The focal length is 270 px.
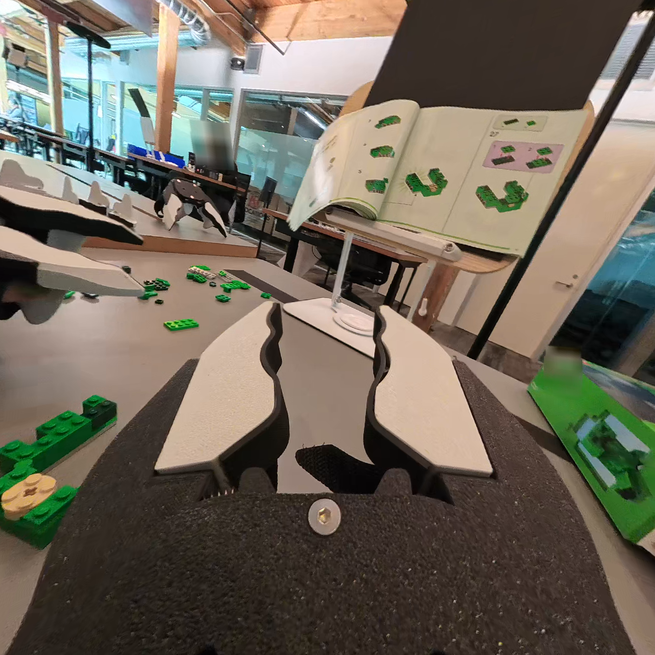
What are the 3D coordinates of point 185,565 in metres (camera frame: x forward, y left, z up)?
(0.043, 0.022, -0.038)

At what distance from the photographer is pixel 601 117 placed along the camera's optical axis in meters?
1.050

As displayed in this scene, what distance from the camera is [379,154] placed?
0.366m

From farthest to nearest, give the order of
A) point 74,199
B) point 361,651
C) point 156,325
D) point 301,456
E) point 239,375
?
point 74,199
point 156,325
point 301,456
point 239,375
point 361,651

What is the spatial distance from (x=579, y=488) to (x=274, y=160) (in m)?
5.711

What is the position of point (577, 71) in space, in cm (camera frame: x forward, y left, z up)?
(31.9, -29.0, 29.7)

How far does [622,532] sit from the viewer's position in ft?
0.692

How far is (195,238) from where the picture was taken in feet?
1.999

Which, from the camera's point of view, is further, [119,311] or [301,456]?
[119,311]

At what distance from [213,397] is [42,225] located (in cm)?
24.4

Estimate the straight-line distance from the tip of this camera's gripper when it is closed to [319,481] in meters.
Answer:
0.120

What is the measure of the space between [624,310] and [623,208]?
100.4 cm

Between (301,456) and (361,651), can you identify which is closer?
(361,651)

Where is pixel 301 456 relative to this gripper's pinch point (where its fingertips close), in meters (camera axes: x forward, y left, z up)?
(0.051, 0.019, -0.101)

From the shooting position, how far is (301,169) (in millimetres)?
4660

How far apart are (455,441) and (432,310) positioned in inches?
99.97

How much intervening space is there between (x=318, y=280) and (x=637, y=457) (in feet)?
11.929

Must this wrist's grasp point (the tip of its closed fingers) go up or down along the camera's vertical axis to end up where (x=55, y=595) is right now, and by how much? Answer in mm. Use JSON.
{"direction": "down", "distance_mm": 52}

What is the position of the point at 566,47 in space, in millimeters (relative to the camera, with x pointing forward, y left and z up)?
(325, -282, 332)

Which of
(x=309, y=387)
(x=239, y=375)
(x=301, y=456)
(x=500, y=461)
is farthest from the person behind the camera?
(x=309, y=387)

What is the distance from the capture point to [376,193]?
36.1 centimetres

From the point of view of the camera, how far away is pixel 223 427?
6.9 cm

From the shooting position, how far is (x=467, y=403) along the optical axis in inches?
3.02

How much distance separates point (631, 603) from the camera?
16.8 centimetres

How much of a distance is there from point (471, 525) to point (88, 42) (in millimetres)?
5102

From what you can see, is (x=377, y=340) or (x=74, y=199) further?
(x=74, y=199)

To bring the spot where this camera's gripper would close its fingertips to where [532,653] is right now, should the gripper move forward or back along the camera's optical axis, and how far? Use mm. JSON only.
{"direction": "back", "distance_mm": 107}
